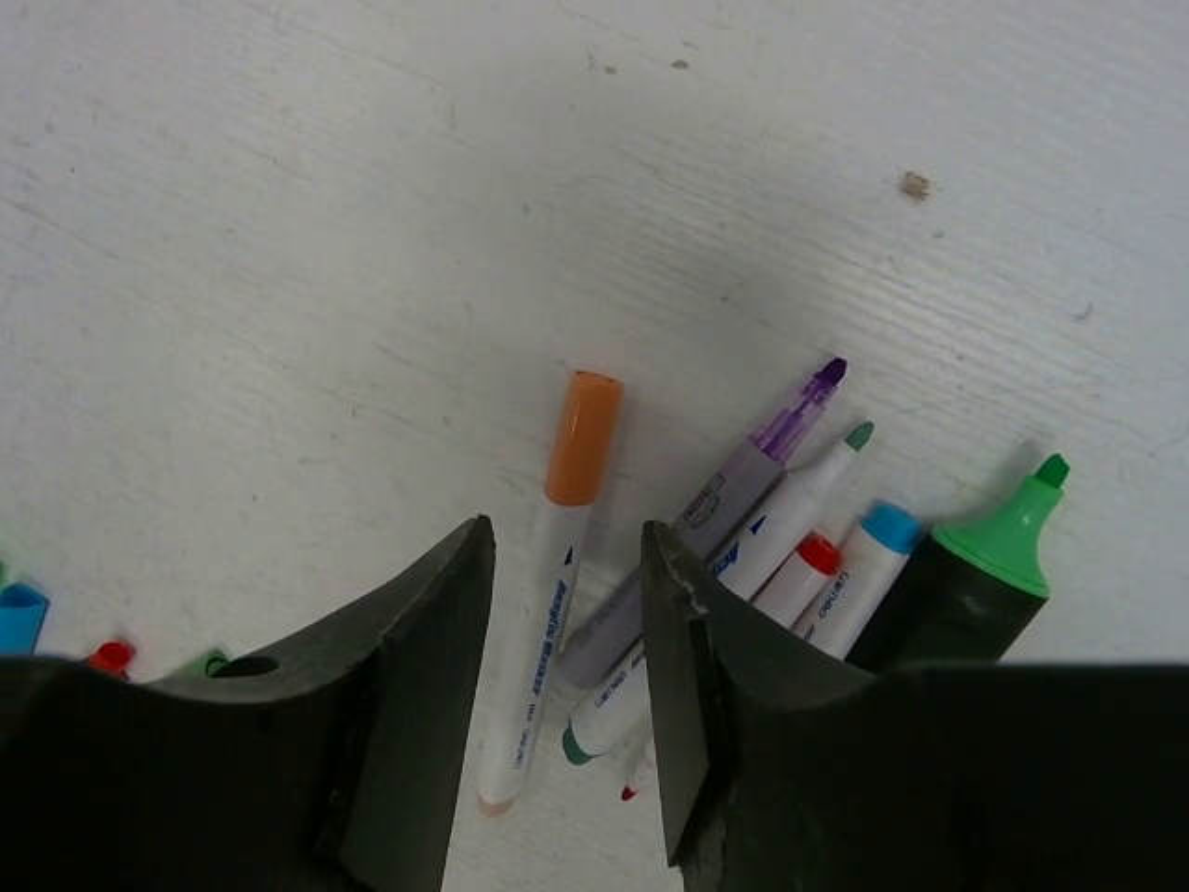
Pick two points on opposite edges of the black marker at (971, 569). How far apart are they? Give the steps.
Real size ≈ 2.7 cm
Edges: (925, 538), (1036, 612)
Apparent size = sqrt((1036 - 925)^2 + (612 - 538)^2) = 133 px
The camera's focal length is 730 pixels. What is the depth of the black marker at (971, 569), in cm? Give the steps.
Distance from the camera = focal length * real size / apparent size = 730 * 2.7 / 133 = 14.8 cm
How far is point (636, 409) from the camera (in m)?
0.173
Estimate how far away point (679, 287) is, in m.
0.165
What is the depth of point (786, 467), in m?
0.169
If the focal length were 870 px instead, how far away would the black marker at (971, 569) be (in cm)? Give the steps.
Distance from the camera = focal length * real size / apparent size = 870 * 2.7 / 133 = 17.7 cm
